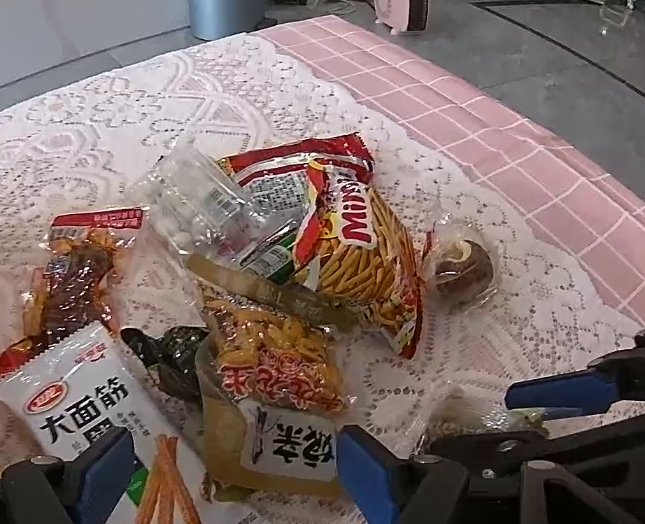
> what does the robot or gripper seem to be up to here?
it looks like it's about to pick up or sort the packaged snacks on the table.
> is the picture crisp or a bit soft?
it's a bit soft and grainy, though the bigger printing on the packs is still readable.
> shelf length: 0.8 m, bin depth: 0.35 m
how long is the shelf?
the shelf is 0.8 m long.
> Looking at this photo, is the surface at (x=576, y=37) or the yellow pouch at (x=274, y=414) farther from where the picture was taken?
surface at (x=576, y=37)
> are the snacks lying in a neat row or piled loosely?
they're piled loosely, with some overlapping each other.
> What's the camera depth reading for the round wrapped cake at (x=463, y=266)? Use centimeters. Digits only.
27.2
> Okay, the white packet at (x=147, y=418) versus the dark red meat packet at (x=75, y=283): which one's closer to the camera?
white packet
> I need to know: is the surface at (x=264, y=285) over 10 centimeters from the camera? Write 1 for yes and 0 for no.
1
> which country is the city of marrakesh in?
marrakesh is in morocco.
